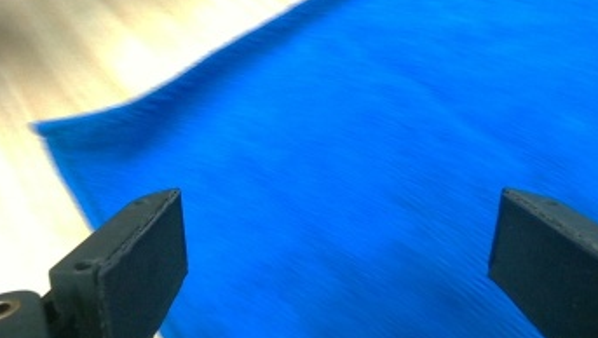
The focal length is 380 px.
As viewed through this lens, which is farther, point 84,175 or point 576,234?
point 84,175

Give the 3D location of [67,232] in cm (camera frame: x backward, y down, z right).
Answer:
(-15.6, 2.6, -9.5)

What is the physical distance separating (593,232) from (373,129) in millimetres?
105

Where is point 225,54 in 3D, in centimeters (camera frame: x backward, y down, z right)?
(-19.5, -5.8, -3.7)

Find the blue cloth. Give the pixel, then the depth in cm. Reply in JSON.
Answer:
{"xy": [391, 121], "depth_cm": 17.0}

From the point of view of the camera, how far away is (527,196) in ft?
0.283

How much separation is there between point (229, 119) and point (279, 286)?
0.265 feet

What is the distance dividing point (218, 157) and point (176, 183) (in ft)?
0.069

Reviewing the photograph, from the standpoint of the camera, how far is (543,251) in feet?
0.252

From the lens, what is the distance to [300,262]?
141 mm

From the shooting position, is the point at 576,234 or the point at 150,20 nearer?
the point at 576,234

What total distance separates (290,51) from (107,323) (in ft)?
0.529

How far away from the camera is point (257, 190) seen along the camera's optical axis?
6.19 inches

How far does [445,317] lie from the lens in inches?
5.02

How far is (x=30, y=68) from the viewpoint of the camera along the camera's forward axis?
8.26 inches

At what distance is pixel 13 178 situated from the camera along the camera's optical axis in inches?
6.79

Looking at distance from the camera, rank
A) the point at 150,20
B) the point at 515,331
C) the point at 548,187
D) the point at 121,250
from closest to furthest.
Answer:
1. the point at 121,250
2. the point at 515,331
3. the point at 548,187
4. the point at 150,20

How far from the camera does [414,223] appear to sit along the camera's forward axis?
144mm
